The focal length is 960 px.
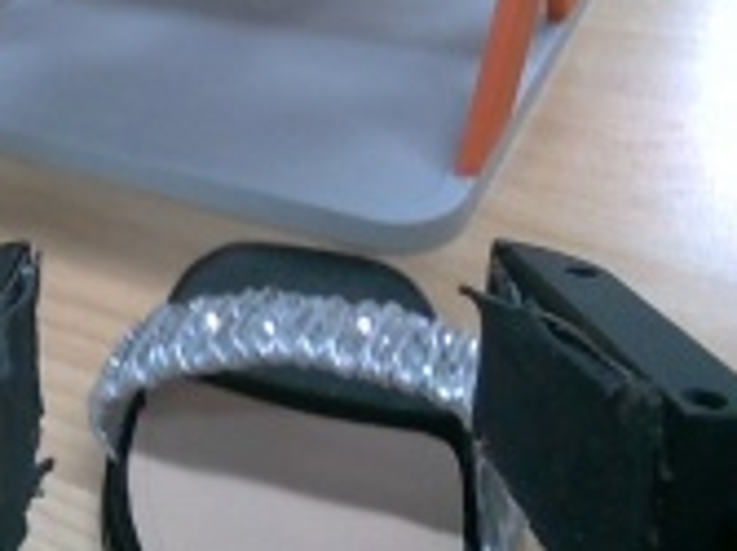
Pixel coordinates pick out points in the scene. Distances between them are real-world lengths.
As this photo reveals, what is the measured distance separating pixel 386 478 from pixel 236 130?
158 millimetres

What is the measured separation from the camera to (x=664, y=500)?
79mm

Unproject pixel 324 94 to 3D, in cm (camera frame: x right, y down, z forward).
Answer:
(-1.7, -6.5, 34.6)

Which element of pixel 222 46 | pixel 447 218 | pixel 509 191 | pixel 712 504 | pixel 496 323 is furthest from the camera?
pixel 222 46

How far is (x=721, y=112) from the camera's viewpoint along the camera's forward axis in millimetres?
353

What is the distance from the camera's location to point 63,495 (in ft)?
0.74

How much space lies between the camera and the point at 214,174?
0.31 m

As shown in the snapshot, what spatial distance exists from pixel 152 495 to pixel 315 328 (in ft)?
0.17

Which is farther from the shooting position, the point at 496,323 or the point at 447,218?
the point at 447,218

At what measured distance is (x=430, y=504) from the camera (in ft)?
0.68

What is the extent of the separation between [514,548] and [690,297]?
0.11 metres

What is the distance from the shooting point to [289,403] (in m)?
0.23

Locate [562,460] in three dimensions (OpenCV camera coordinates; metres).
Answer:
(0.017, 0.017, 0.093)

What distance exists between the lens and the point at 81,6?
40.2cm

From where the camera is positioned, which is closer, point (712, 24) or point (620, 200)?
point (620, 200)

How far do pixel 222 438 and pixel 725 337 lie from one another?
137 mm

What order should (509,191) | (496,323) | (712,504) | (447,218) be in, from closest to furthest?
(712,504) < (496,323) < (447,218) < (509,191)

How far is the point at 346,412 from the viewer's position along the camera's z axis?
22.8 cm

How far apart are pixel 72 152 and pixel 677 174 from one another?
0.20 metres

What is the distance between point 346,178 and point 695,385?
0.23 meters

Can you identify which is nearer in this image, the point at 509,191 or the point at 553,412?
the point at 553,412

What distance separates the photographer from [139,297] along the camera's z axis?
0.916ft

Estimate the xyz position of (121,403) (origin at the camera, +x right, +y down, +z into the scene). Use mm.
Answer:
(-58, 30, 219)
